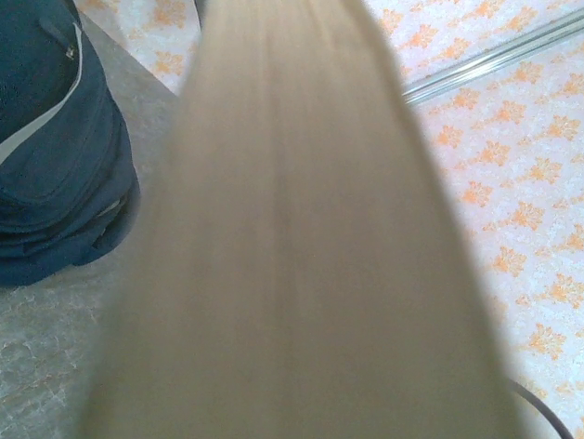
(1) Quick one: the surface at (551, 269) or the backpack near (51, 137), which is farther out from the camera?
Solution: The surface at (551, 269)
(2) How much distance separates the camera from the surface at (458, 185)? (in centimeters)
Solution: 73.8 cm
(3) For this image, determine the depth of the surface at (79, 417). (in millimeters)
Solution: 316 mm
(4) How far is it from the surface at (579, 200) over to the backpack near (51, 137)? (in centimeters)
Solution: 79.5 cm
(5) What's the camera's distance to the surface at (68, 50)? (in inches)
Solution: 13.8 in
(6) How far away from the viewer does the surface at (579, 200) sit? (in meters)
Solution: 0.651 m
